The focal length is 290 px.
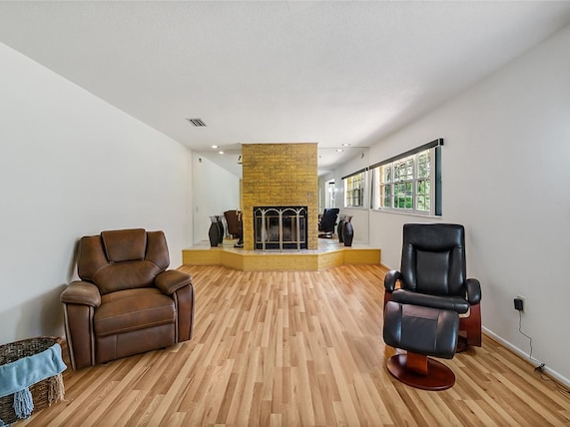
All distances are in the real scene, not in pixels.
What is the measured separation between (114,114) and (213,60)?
6.01 feet

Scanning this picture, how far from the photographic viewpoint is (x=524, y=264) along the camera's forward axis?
2.36 meters

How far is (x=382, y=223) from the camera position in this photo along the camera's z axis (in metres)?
5.69

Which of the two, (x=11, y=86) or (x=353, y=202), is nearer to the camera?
(x=11, y=86)

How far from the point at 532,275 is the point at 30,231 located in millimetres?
4033

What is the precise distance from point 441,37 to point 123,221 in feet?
12.5

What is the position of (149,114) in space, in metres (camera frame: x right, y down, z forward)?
(-1.80, -1.32, 3.83)

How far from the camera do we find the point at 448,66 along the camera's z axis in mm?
2560

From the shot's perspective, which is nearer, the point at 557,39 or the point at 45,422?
the point at 45,422

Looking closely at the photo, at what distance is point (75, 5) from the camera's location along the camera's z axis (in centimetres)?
175

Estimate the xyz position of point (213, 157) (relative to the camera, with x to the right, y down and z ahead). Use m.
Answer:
(-1.84, -1.45, 7.41)

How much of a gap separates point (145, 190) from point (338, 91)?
3.02 metres

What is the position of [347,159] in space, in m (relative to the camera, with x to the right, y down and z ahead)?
(1.79, -1.56, 8.27)

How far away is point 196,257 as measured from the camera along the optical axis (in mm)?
5892

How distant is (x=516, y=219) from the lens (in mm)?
2441

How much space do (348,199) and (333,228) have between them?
42.4 inches

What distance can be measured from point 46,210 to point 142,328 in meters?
1.32

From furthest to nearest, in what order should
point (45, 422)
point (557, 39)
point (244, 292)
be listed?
point (244, 292), point (557, 39), point (45, 422)

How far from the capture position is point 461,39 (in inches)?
84.0

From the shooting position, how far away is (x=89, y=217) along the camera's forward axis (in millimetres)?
3040

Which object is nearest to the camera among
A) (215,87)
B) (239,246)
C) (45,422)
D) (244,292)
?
(45,422)

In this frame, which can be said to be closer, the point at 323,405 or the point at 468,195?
the point at 323,405

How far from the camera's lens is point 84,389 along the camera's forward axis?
2.02 metres
